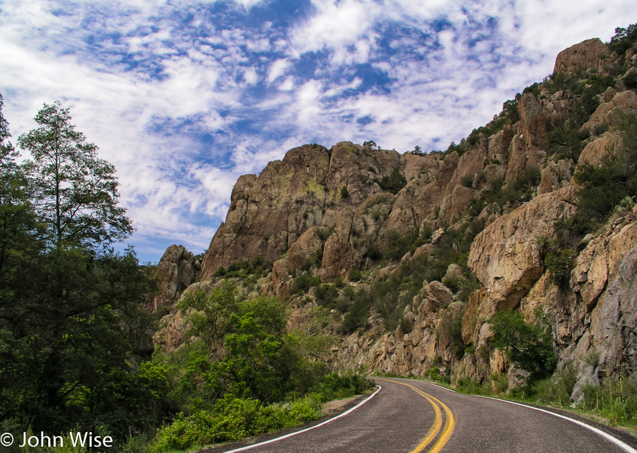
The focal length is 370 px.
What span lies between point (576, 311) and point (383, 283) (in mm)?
35885

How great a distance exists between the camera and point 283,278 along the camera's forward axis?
60.7m

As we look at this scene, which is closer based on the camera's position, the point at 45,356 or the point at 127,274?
the point at 45,356

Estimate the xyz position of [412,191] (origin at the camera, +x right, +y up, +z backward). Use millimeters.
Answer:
(16625, 6153, -65312)

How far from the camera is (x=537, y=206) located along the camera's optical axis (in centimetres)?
2064

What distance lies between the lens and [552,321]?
15562mm

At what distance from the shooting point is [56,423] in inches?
452

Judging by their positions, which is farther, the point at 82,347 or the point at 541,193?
the point at 541,193

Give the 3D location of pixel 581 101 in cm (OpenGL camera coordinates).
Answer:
(2939, 1404, -4144)

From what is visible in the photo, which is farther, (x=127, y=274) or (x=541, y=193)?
(x=541, y=193)

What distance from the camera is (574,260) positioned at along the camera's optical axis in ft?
51.6

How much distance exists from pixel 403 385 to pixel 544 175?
18.8 meters

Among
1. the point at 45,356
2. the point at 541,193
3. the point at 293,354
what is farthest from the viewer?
the point at 541,193

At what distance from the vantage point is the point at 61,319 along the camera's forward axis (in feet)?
37.7

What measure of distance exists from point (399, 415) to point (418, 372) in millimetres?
24781

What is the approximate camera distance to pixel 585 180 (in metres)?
19.3

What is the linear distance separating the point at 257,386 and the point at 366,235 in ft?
151

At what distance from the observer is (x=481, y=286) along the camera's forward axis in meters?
25.6

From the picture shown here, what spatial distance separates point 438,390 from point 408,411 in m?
10.7

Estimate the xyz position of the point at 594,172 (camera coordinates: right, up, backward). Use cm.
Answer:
(1402, 273, -1881)

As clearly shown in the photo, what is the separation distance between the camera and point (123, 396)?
1414 centimetres

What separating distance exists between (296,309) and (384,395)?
38.9m

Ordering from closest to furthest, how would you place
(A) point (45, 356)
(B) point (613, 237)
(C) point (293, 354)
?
1. (A) point (45, 356)
2. (B) point (613, 237)
3. (C) point (293, 354)
